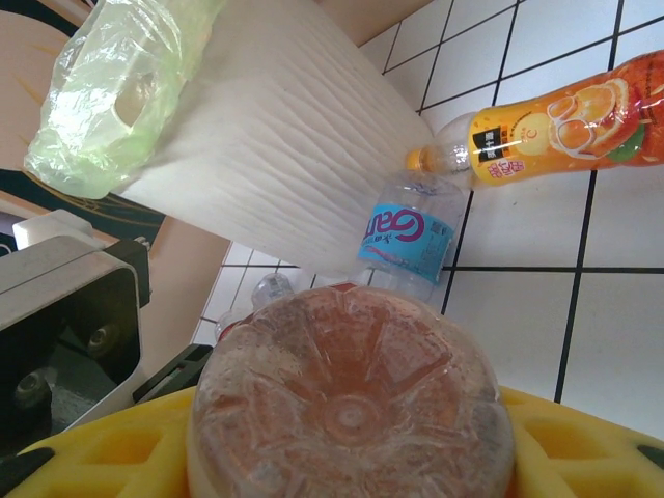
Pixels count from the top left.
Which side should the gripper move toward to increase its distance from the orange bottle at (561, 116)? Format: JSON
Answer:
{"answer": "left"}
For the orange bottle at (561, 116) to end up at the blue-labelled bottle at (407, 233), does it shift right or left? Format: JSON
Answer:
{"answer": "left"}
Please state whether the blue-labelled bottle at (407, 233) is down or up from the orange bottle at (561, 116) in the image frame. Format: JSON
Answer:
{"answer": "down"}
